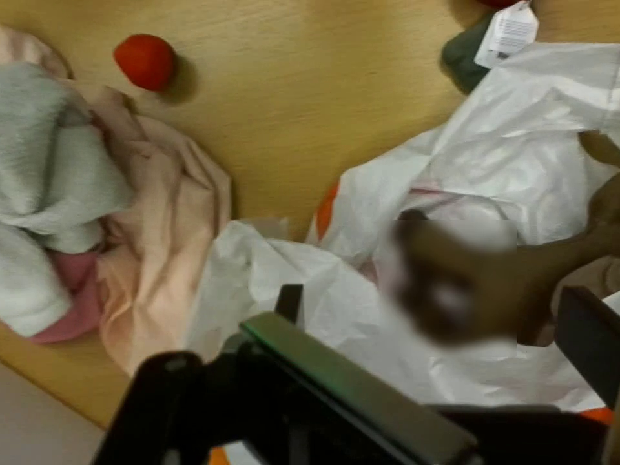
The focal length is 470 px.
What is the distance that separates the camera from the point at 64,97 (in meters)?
0.349

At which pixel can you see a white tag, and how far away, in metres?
(512,28), 0.365 metres

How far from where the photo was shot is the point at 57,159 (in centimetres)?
35.1

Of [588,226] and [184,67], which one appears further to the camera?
[184,67]

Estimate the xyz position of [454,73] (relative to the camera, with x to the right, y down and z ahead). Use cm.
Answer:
(12.2, -13.4, 39.3)

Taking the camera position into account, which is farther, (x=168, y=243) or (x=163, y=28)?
(x=163, y=28)

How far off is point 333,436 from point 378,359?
24.0cm

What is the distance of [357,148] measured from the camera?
0.410 metres

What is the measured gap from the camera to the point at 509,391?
320mm

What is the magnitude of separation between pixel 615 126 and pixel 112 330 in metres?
0.431

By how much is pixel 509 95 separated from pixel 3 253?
38.7cm

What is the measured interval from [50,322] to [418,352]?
291 millimetres

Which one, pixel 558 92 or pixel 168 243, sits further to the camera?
pixel 168 243

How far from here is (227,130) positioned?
434 mm

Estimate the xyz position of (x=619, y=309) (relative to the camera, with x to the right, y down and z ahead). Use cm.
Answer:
(17.3, 4.3, 25.3)

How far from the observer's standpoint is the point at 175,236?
41.0 cm

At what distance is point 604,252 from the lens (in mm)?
304

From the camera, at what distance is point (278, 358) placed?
10.5 cm
